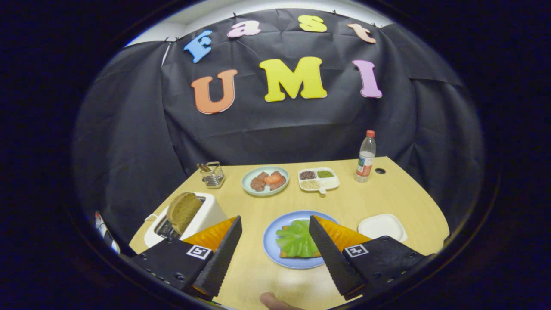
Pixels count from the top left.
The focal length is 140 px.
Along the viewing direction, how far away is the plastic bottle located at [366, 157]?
The depth is 17.8 in.
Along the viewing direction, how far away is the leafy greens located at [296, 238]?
The depth is 11.1 in.
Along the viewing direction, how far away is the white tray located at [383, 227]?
The depth is 10.3 in.
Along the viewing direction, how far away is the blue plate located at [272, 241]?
The depth is 11.5 in.
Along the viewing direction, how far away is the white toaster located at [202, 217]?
The depth is 8.3 in.
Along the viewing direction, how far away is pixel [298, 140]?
The depth is 32.2 in.
